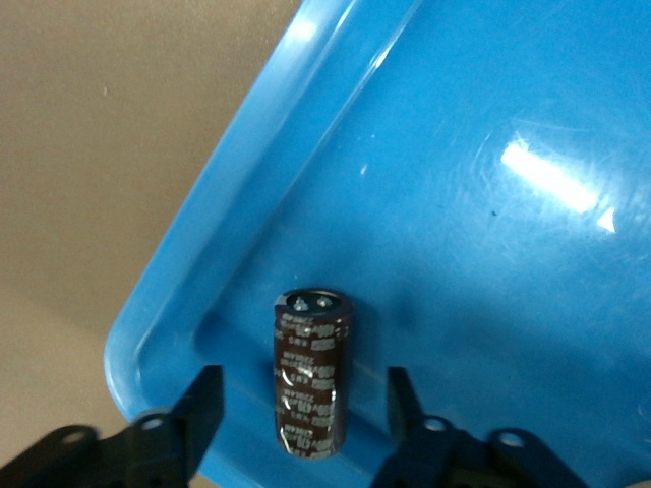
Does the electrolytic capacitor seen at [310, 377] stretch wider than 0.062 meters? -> no
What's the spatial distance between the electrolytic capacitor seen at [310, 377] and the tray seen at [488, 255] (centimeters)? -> Estimated: 8.1 centimeters.
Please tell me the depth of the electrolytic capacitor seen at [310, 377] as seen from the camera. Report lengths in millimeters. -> Close to 144 millimeters.
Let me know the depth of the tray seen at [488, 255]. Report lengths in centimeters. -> That's 14.9 centimeters.
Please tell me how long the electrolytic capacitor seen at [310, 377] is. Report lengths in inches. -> Maybe 2.6 inches.
